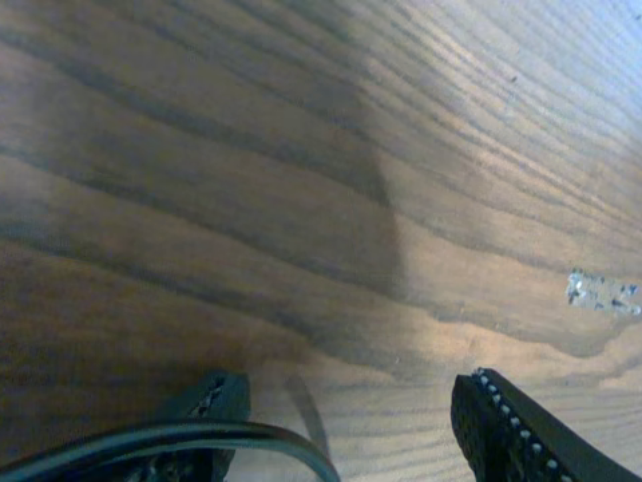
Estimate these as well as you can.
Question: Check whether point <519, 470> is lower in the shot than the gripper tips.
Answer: yes

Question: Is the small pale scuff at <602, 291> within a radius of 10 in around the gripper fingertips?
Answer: yes

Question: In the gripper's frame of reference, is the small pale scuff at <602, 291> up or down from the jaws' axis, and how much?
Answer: 1.7 in down

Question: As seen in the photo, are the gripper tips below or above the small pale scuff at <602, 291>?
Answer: below

